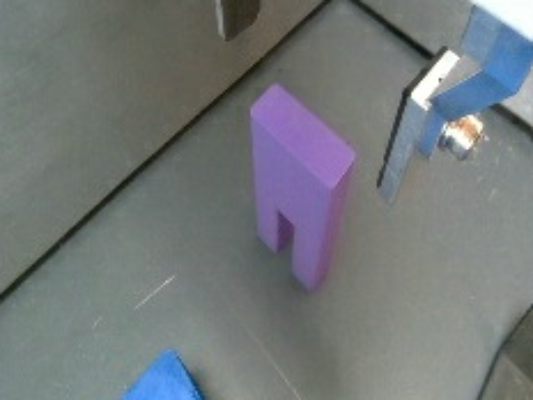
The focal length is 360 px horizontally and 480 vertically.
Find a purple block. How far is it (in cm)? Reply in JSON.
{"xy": [302, 171], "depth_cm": 17.3}
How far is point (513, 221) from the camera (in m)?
0.270
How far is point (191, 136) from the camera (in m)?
0.299
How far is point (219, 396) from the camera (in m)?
0.214
